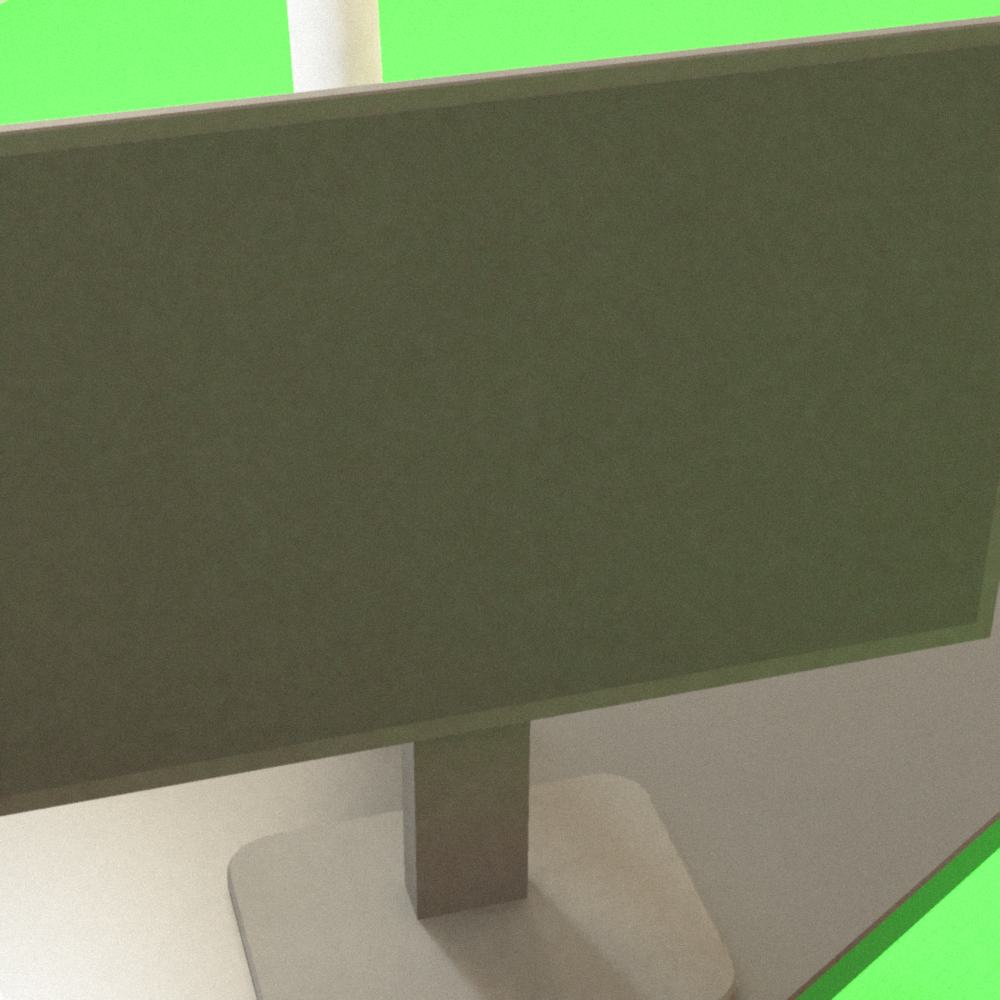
Prompt: How far away does the spot at column 368, row 75 sit from the point where this was shot?
Response: 41.4 inches

Prompt: i need the depth for the spot at column 687, row 668
Response: 39.6 inches

Prompt: Estimate the camera's range to the spot at column 387, row 949.
Response: 41.1 inches

Prompt: Along the viewing direction, how far away is the spot at column 940, row 650?
Response: 49.2 inches

Prompt: What depth does the camera see the spot at column 901, row 608 at?
Response: 40.2 inches

Prompt: the spot at column 238, row 684 further than 90 inches from cam
Write 1 for yes and 0 for no.
Response: 0

